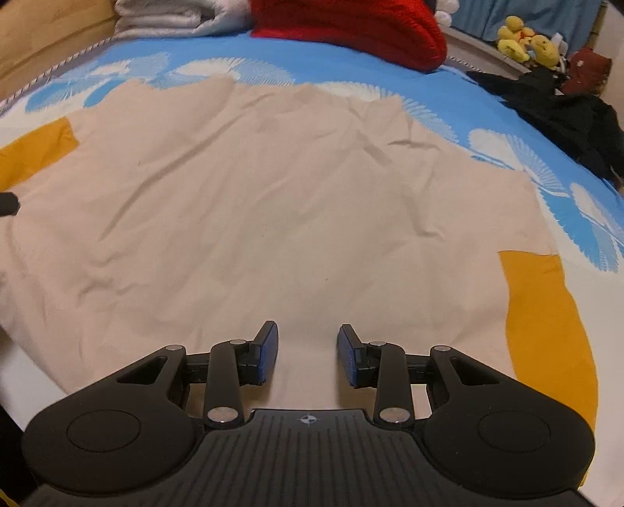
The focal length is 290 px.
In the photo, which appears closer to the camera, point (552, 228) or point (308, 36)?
point (552, 228)

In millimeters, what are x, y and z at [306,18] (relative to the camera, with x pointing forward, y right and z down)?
(621, -14, -689)

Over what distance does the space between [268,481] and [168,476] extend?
0.058ft

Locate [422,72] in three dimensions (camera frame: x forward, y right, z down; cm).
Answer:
(66.9, 31.7, -54.0)

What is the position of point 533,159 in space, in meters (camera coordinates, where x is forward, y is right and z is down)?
(0.470, 0.478, -0.221)

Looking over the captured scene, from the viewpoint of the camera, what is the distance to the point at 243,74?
476 millimetres

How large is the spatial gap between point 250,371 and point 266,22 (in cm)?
93.6

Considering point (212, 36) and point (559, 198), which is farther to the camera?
point (212, 36)

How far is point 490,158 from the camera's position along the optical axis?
41.9 cm

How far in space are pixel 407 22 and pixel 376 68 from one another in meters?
0.184

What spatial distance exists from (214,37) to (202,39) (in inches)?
1.55

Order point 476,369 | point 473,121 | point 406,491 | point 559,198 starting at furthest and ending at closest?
point 473,121 > point 559,198 > point 476,369 > point 406,491

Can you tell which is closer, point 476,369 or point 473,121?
point 476,369

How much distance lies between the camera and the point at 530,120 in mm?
659

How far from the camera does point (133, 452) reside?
39 mm

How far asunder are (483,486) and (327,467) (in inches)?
1.13

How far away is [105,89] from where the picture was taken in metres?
0.421

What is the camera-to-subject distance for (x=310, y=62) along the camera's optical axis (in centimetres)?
56.4

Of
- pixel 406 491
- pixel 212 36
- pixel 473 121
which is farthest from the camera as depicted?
pixel 212 36

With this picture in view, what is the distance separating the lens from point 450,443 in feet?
0.146

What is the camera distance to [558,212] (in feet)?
1.214

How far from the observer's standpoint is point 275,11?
0.605 metres

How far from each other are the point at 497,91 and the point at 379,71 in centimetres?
53.3
